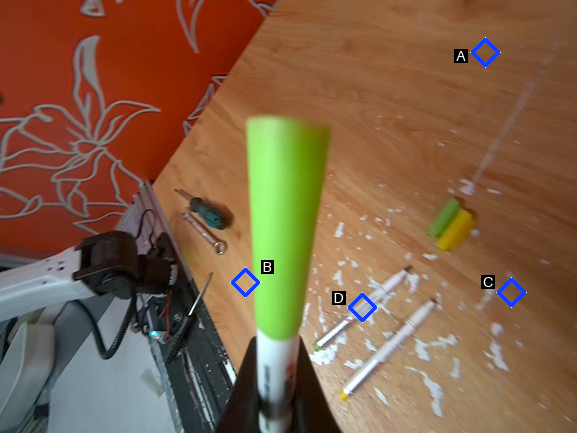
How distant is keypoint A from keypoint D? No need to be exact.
Around 0.31 m, point to point.

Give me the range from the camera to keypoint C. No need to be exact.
Estimated at 0.22 m.

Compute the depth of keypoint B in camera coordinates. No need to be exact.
Its depth is about 0.37 m.

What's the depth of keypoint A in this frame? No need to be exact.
Roughly 0.29 m from the viewpoint.

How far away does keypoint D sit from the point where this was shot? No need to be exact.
That's 0.27 m.

